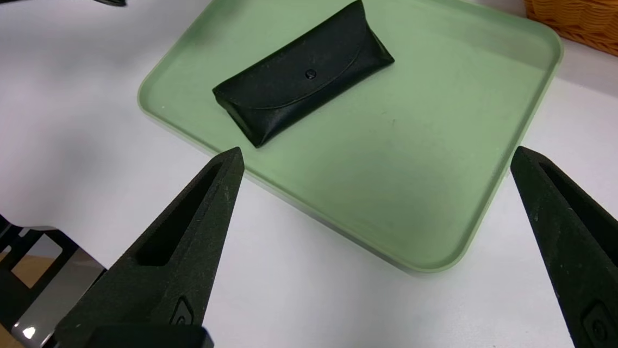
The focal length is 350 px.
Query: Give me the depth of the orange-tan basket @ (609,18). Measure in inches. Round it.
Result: 11 in
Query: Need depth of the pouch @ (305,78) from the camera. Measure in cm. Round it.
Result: 33 cm
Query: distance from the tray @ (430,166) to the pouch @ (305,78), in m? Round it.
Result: 0.14 m
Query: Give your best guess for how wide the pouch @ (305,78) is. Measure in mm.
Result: 67 mm
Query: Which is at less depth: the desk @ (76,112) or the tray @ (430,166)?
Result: the tray
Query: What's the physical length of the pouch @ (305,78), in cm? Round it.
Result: 16 cm
